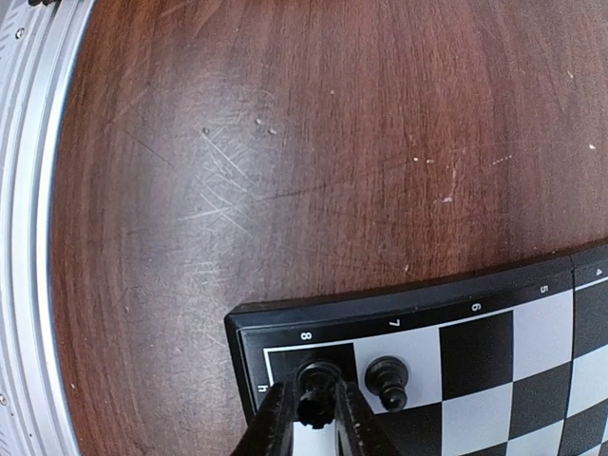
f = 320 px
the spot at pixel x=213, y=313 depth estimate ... 131 mm.
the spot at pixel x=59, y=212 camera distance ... 141 mm.
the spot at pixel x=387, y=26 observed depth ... 127 mm.
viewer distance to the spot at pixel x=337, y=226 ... 127 mm.
